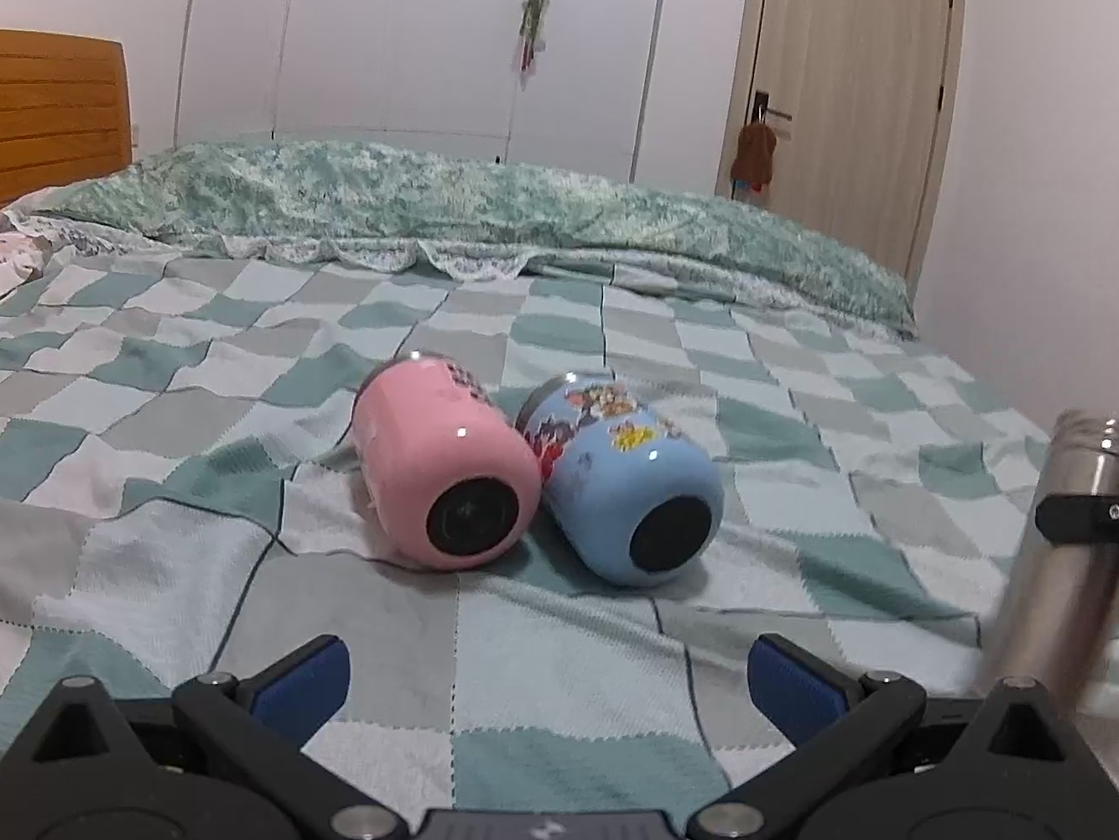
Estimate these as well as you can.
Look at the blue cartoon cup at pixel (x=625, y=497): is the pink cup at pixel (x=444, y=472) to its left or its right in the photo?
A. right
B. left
B. left
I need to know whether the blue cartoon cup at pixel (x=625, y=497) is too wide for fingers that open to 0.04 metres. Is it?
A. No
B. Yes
B. Yes
